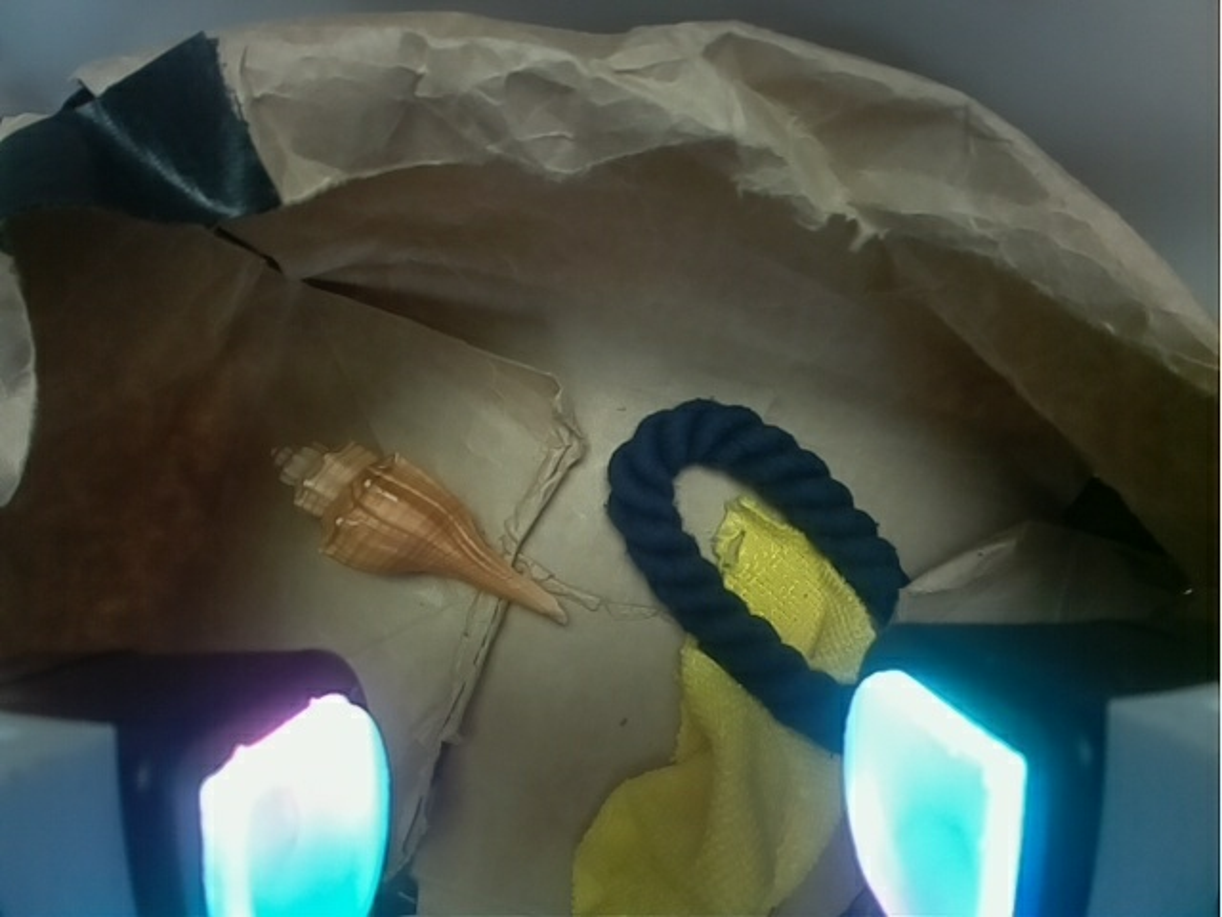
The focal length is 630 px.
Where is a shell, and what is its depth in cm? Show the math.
Position in the image: (407, 522)
Opposite edges: (411, 574), (436, 482)
Apparent size = sqrt((436 - 411)**2 + (574 - 482)**2) = 95 px
Actual size ~ 2.6 cm
Depth = focal length * actual size / apparent size = 630 * 2.6 / 95 = 17.2 cm
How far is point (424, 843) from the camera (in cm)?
17.3
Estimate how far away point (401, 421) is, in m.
0.19
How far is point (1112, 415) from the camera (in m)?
0.11
